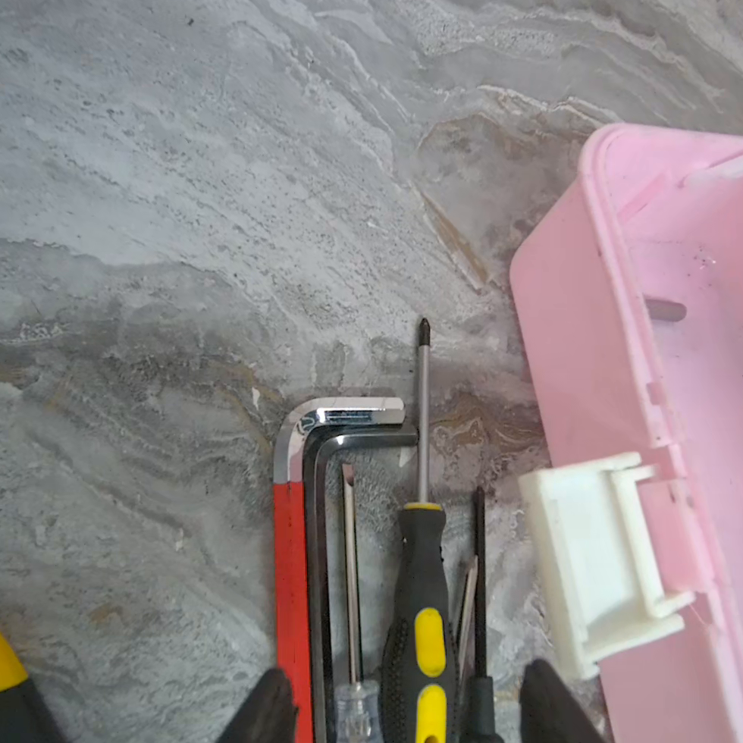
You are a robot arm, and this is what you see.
### Hey, can you tell whether the gripper is left or right of the red hex key located at (288, 563) in this picture?
right

### Taking the red hex key located at (288, 563) as reference, does the black-yellow screwdriver located at (422, 602) lie to the right or left of it in the picture?
right

